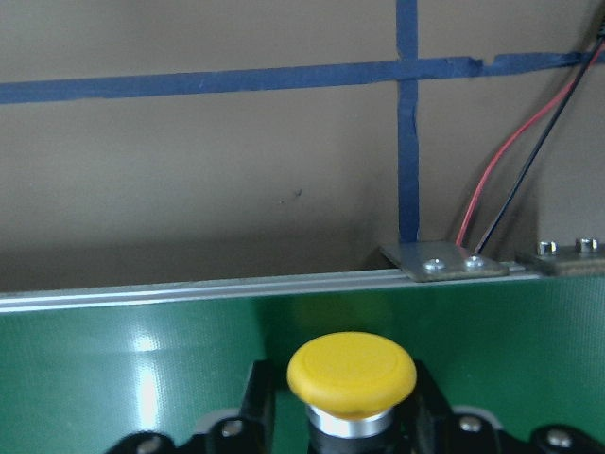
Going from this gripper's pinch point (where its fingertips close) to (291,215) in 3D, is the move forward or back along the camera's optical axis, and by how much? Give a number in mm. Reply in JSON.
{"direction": "forward", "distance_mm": 64}

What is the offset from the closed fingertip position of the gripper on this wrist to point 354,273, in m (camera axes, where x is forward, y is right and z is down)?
(0.016, 0.008, -0.039)

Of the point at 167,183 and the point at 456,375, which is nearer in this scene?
the point at 456,375

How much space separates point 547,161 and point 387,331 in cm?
13.0

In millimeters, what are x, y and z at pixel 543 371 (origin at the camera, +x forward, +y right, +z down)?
(159, 86, 52)

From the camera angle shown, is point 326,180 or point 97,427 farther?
point 326,180

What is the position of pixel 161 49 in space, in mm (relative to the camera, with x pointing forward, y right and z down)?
(216, -70, -87)

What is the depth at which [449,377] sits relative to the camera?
0.525ft

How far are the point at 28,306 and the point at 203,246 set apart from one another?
8.5 cm

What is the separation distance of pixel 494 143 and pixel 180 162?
0.157 metres

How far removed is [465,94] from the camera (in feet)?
0.706

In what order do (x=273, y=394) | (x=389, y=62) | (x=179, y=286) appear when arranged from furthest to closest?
1. (x=389, y=62)
2. (x=179, y=286)
3. (x=273, y=394)

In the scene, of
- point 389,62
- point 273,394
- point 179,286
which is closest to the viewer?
point 273,394

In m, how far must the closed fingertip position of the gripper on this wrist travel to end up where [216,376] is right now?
0.044

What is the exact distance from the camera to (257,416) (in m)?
0.121

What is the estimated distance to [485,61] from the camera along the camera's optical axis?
0.213 meters

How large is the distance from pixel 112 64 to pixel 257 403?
0.179 meters

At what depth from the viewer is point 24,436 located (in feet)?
0.546

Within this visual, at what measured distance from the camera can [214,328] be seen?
159 millimetres

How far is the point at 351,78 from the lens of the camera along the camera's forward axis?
215mm

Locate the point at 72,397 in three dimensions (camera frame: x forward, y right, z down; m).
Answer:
(0.164, -0.087, 0.064)

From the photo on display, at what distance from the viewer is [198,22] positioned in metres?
0.214

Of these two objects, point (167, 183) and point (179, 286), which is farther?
point (167, 183)

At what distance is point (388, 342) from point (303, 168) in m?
0.105

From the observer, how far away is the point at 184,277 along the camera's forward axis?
0.229m

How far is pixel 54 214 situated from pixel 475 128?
218 mm

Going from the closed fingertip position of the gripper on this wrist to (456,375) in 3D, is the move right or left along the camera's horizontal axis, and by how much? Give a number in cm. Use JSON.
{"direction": "right", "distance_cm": 4.3}
